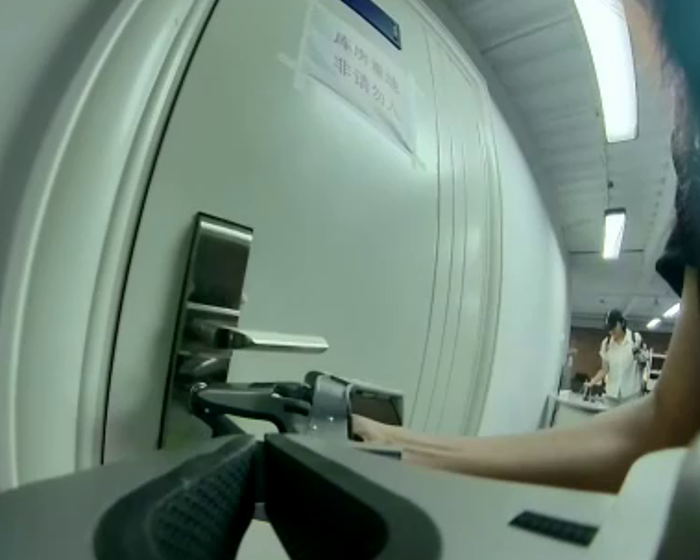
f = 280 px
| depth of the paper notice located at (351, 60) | 453 mm. |
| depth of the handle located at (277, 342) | 256 mm. |
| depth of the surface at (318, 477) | 71 mm. |
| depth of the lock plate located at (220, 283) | 265 mm. |
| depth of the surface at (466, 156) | 792 mm. |
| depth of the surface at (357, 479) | 69 mm. |
